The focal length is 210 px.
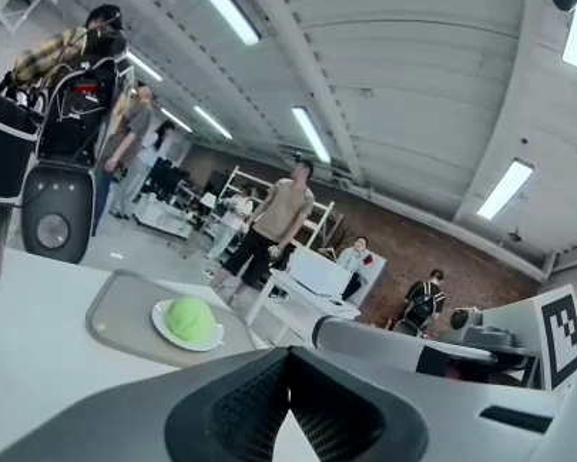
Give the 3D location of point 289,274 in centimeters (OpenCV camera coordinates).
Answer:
(1.1, 34.4, 167.7)

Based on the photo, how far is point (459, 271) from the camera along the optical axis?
3.068 metres

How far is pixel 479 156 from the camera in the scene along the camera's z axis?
77.51 inches

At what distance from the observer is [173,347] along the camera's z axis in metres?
0.337

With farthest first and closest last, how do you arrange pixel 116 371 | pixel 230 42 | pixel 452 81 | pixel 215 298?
pixel 230 42, pixel 452 81, pixel 215 298, pixel 116 371

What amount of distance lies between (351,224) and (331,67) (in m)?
2.841

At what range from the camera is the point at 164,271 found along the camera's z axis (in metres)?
2.327

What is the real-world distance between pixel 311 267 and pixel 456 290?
3087mm

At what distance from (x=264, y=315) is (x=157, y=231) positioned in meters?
2.372

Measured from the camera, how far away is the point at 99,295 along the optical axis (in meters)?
0.322

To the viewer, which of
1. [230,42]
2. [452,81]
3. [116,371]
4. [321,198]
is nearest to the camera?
[116,371]

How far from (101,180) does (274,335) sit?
2431 millimetres

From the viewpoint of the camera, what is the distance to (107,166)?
1606 mm

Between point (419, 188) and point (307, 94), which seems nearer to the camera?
point (307, 94)

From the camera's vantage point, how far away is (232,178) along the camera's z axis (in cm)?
536.9

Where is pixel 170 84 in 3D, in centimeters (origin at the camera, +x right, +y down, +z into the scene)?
(-279.3, -347.8, 418.3)

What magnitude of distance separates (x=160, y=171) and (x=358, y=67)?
451.2cm

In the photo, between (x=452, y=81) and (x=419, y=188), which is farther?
(x=419, y=188)

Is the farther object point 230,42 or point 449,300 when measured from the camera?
point 449,300

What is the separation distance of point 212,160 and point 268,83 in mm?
3342

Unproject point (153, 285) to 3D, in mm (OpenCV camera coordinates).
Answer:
(-343, 138, 485)

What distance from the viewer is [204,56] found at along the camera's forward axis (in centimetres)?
287.1

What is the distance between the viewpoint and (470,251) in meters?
3.066
